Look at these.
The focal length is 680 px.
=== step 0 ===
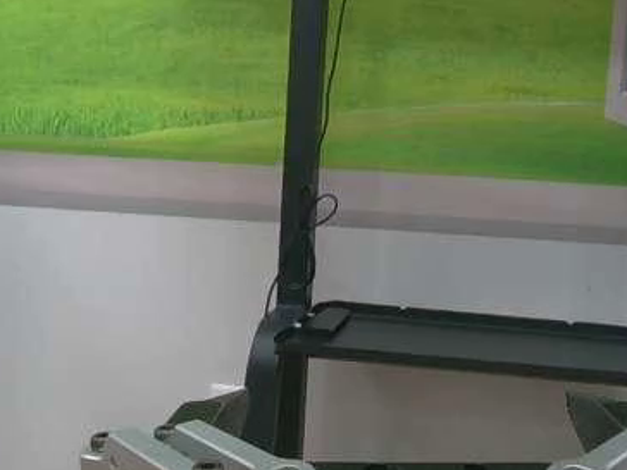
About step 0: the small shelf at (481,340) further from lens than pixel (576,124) No
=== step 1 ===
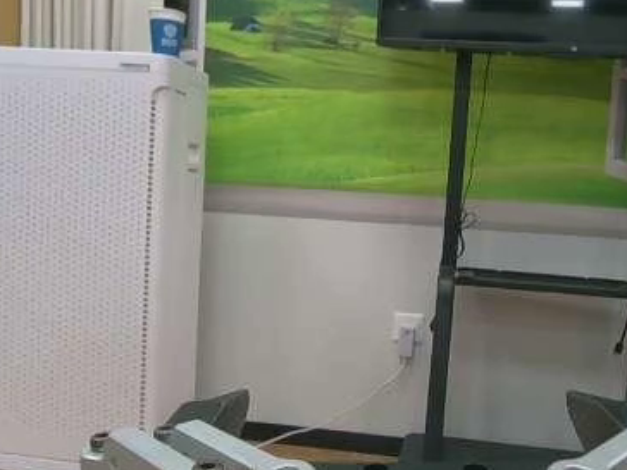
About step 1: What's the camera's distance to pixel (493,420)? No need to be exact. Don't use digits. One hundred ninety-one centimetres
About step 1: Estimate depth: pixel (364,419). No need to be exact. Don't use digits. One hundred ninety-eight centimetres
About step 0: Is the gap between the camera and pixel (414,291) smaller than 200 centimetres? Yes
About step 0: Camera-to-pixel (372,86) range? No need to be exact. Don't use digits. Ninety-eight centimetres
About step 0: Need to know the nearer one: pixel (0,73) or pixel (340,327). Pixel (340,327)
